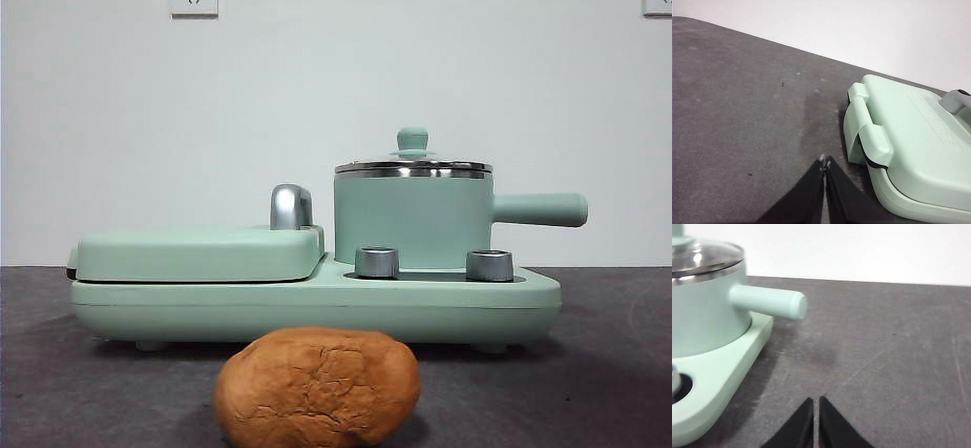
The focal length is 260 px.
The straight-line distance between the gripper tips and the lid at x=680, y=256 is 9.2 inches.
